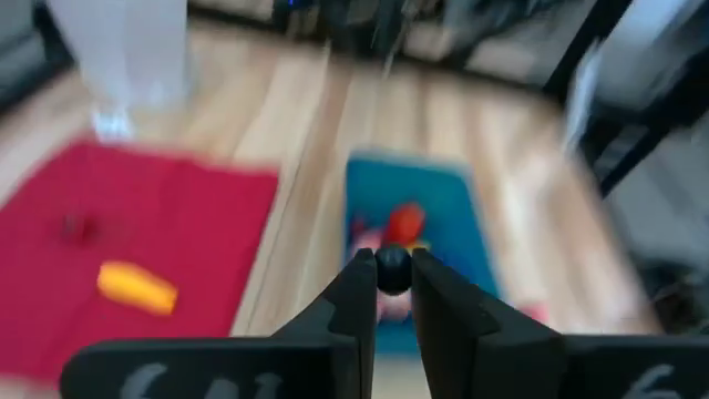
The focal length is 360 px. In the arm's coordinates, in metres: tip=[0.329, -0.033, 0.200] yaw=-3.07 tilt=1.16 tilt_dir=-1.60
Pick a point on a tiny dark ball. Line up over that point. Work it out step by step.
Tiny dark ball: at (392, 256)
Spot straight below the gripper: (391, 265)
Gap right in the picture ≈ -0.001 m
Gap up in the picture ≈ 0.000 m
Picture right, in the arm's axes = (cos(yaw), sin(yaw)) = (cos(-3.07), sin(-3.07)) = (-0.997, -0.072)
Picture up, in the arm's axes = (-sin(yaw), cos(yaw)) = (0.072, -0.997)
Move = gap right · picture right + gap up · picture up = -0.001 · (-0.997, -0.072) + 0.000 · (0.072, -0.997) = (0.001, 0.000) m
New position = tip + move = (0.329, -0.033) + (0.001, 0.000) = (0.330, -0.033) m
Length of the move = √(0.001² + 0.000²) = 0.001 m
Lined up before the move (within 0.02 m)? 0.001 < 0.02, so yes
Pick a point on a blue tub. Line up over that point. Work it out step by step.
Blue tub: at (390, 181)
Spot straight below the gripper: (391, 265)
Gap right in the picture ≈ 0.058 m
Gap up in the picture ≈ 0.226 m
Picture right, in the arm's axes = (cos(yaw), sin(yaw)) = (cos(-3.07), sin(-3.07)) = (-0.997, -0.072)
Picture up, in the arm's axes = (-sin(yaw), cos(yaw)) = (0.072, -0.997)
Move = gap right · picture right + gap up · picture up = 0.058 · (-0.997, -0.072) + 0.226 · (0.072, -0.997) = (-0.042, -0.229) m
New position = tip + move = (0.329, -0.033) + (-0.042, -0.229) = (0.287, -0.262) m
Length of the move = √((-0.042)² + (-0.229)²) = 0.233 m
Lined up before the move (within 0.02 m)? 0.233 ≥ 0.02, so no
